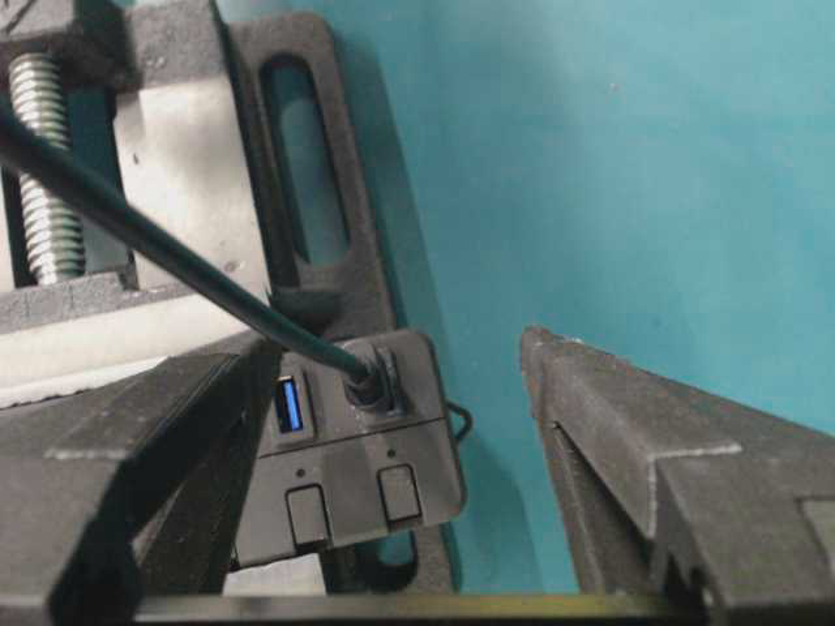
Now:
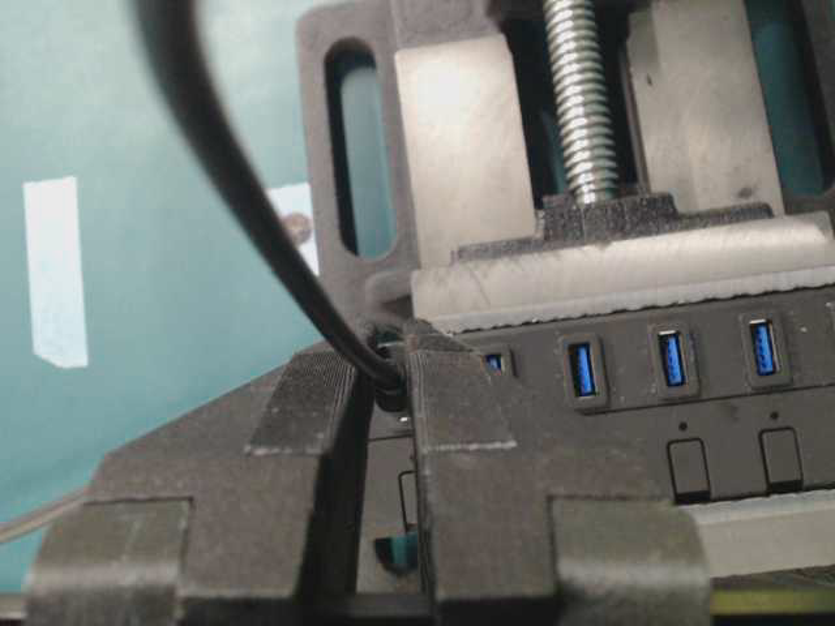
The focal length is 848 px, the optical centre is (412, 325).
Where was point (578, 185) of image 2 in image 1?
[38, 267]
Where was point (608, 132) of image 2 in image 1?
[72, 213]
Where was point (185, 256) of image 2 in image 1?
out of view
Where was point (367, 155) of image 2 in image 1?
out of view
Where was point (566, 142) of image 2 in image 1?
[28, 224]
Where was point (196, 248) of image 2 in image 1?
out of view
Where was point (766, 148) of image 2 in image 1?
[252, 221]
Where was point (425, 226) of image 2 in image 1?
out of view
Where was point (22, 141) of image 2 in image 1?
out of view
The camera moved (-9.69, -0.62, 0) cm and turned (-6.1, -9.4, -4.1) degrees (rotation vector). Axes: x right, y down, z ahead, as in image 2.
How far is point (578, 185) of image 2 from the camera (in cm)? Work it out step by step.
Same point in image 1: (38, 267)
Lens distortion: small
With the camera's turn undone = (38, 267) rotated by (6.1, 9.4, 4.1) degrees = (198, 160)
Parallax in x = 198 - 578 = -380 px
Pixels from centre = 198 - 412 = -214 px
Depth = (focal length · move right - pixels from centre · move ahead) / parallax = (848 · (-9.69) - (-214) · 0) / (-380) = (-8217.12 - 0) / (-380) = -8217.12 / (-380) = 21.6 cm
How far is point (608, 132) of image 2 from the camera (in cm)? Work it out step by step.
Same point in image 1: (72, 213)
Lens distortion: small
With the camera's turn undone = (72, 213) rotated by (6.1, 9.4, 4.1) degrees = (231, 109)
Parallax in x = 231 - 608 = -377 px
Pixels from centre = 231 - 412 = -181 px
Depth = (focal length · move right - pixels from centre · move ahead) / parallax = (848 · (-9.69) - (-181) · 0) / (-377) = (-8217.12 - 0) / (-377) = -8217.12 / (-377) = 21.8 cm
